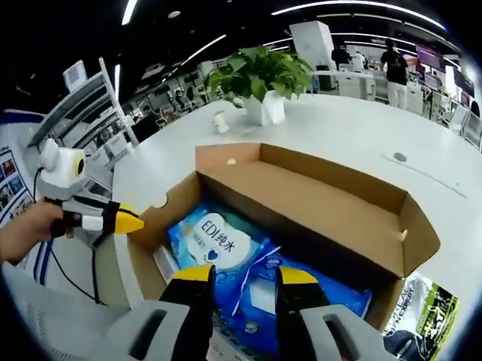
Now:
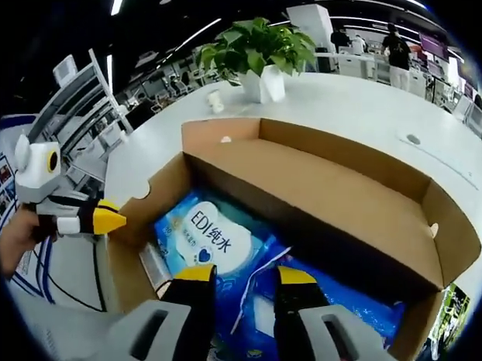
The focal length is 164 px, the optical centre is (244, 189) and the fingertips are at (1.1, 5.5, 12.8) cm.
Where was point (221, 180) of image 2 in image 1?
[227, 195]
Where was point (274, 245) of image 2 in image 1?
[268, 245]
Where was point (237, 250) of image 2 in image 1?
[239, 250]
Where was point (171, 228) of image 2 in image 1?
[183, 234]
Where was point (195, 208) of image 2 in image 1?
[205, 218]
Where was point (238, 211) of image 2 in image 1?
[241, 221]
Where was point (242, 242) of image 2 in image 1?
[243, 244]
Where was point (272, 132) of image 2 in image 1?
[271, 155]
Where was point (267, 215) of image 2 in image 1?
[265, 224]
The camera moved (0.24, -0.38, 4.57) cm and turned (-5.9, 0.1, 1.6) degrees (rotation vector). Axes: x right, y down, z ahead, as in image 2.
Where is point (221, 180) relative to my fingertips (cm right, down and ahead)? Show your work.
Same point in image 1: (227, 195)
Lens distortion: small
Corrected for the turn = (227, 195) rotated by (5.9, -0.1, -1.6) degrees = (227, 179)
Parallax in x = 227 − 221 = 6 px, too small to triangulate
Depth by eye ≈ 16.2 cm
Right of the camera = (x − centre x) × depth / focal length = (221 − 244) × 16.2 / 164 = -2.3 cm
Down from the camera = (y − centre y) × depth / focal length = (180 − 189) × 16.2 / 164 = -0.9 cm
Offset = (right, down, depth) − fingertips = (-2.3, -0.9, 16.2) − (1.1, 5.5, 12.8) = (-3.4, -6.4, 3.4) cm
Between the fingers? no
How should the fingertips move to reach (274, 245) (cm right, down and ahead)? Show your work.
Same point in image 1: (268, 245)
Lens distortion: small
Corrected for the turn = (268, 245) rotated by (5.9, -0.1, -1.6) degrees = (268, 226)
Parallax in y = 226 − 245 = -19 px
Pixels from centre = 226 − 189 = 37 px
Depth = (focal length × move down − pixels from centre × move ahead) / parallax = (164 × (-0.38) − 37 × 4.57) / (-19) = (-62.32 − 169.09) / (-19) = -231.41 / (-19) = 12.2 cm
Right of the camera ≈ 2.3 cm
Down from the camera ≈ 4.4 cm
Offset = (right, down, depth) − fingertips = (2.3, 4.4, 12.2) − (1.1, 5.5, 12.8) = (1.2, -1.1, -0.6) cm
Between the fingers? maybe
